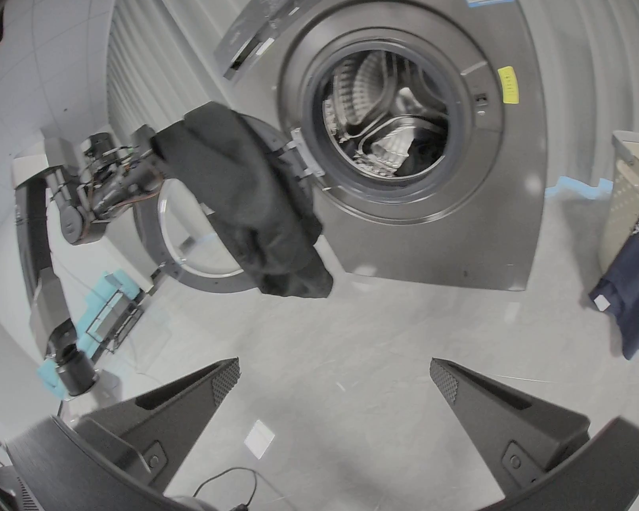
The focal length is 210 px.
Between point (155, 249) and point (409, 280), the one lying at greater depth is point (409, 280).
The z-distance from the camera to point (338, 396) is 18.2 inches.
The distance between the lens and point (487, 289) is 17.9 inches.
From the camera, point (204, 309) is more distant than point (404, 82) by 30.1 inches.
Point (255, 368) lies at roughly 26.0 inches from the camera.
